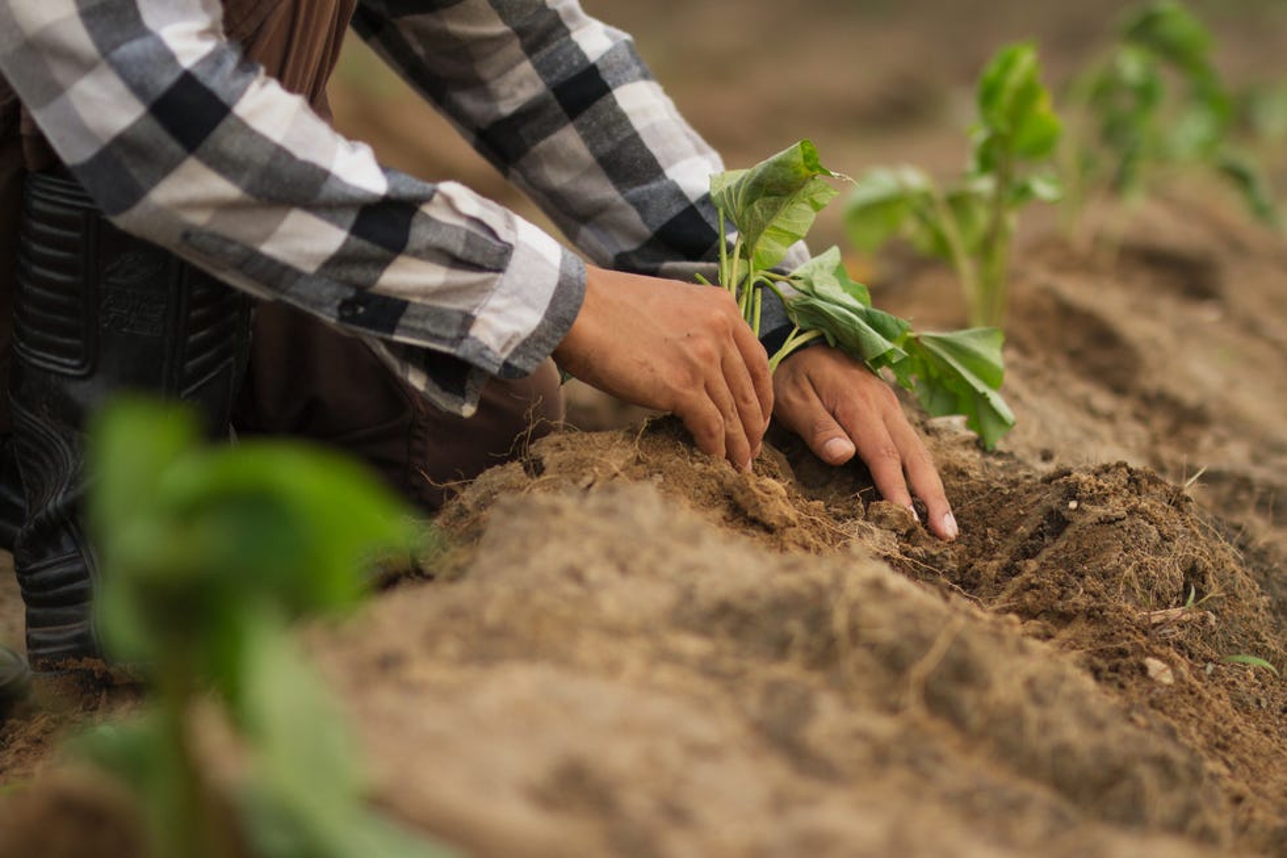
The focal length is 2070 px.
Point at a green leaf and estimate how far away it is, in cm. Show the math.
Location: (223, 532)
Edge pixels: (95, 532), (413, 530)
Span in pixels = sqrt((413 - 95)^2 + (532 - 530)^2) = 318 px
Real span ≈ 14.0 cm
Depth = focal length * real span / span in pixels = 2070 * 14.0 / 318 = 91.1 cm
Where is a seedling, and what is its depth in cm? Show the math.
Location: (843, 298)
Edge pixels: (712, 178), (1003, 432)
Span in pixels = sqrt((1003 - 712)^2 + (432 - 178)^2) = 386 px
Real span ≈ 27.8 cm
Depth = focal length * real span / span in pixels = 2070 * 27.8 / 386 = 149.1 cm
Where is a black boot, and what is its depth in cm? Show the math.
Location: (89, 359)
Edge pixels: (42, 670), (125, 237)
Span in pixels = sqrt((125 - 42)^2 + (670 - 237)^2) = 441 px
Real span ≈ 30.0 cm
Depth = focal length * real span / span in pixels = 2070 * 30.0 / 441 = 140.8 cm
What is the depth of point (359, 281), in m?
1.274
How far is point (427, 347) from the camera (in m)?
1.305
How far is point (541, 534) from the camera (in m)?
1.141
